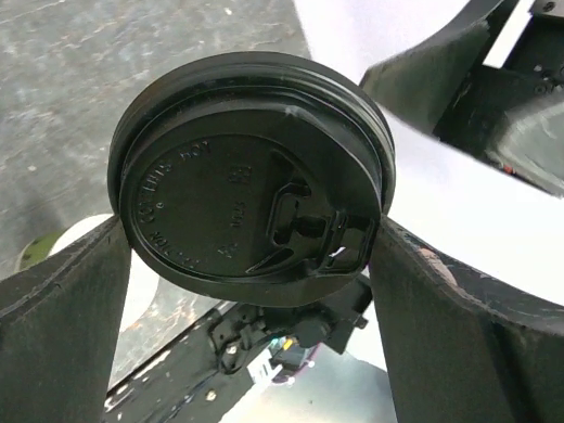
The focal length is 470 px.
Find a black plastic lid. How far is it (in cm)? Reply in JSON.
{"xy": [252, 151], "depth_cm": 12.2}
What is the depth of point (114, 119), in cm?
48.8
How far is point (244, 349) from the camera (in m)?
0.558
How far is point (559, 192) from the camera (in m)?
0.184
